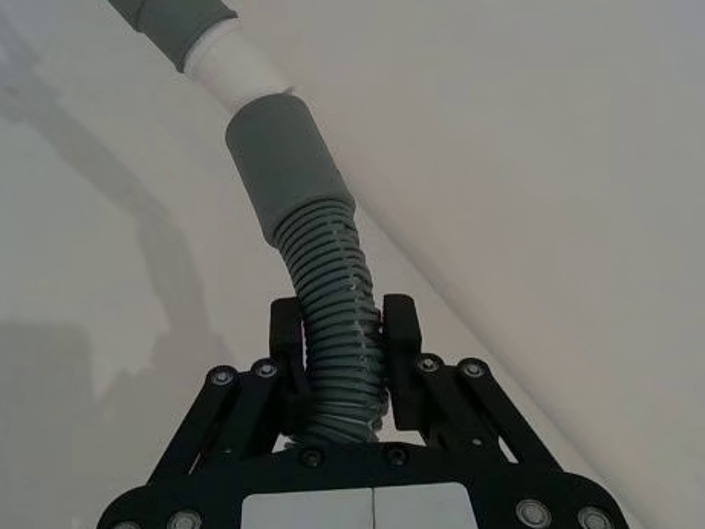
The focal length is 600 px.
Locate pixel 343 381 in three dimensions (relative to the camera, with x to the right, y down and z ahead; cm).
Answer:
(-0.3, 3.0, 15.5)

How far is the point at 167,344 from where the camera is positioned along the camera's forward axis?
11.04 inches

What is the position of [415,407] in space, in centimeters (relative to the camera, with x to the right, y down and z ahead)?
(1.5, 3.6, 15.1)

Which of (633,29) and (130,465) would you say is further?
(633,29)

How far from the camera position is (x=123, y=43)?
389 mm

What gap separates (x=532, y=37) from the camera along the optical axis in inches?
14.35

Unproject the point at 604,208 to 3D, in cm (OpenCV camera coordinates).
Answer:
(15.3, -3.4, 37.3)

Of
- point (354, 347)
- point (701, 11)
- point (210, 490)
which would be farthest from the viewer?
point (701, 11)

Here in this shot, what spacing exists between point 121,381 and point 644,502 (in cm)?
34.2

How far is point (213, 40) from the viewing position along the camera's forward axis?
0.171 meters

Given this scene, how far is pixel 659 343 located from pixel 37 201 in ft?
1.202

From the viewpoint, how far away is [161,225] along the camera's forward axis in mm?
319

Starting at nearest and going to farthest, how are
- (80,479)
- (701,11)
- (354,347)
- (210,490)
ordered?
(210,490) → (354,347) → (80,479) → (701,11)

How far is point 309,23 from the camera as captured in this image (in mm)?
447

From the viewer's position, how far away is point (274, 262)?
13.71 inches

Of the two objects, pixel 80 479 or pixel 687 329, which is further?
pixel 687 329

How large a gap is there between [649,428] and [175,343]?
1.020ft

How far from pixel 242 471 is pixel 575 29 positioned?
0.330 m

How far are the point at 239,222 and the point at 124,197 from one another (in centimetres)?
6.7

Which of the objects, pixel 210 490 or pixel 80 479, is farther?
pixel 80 479

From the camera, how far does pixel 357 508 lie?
4.17 inches

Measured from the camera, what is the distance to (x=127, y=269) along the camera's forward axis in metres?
0.292

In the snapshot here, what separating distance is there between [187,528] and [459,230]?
35.6cm
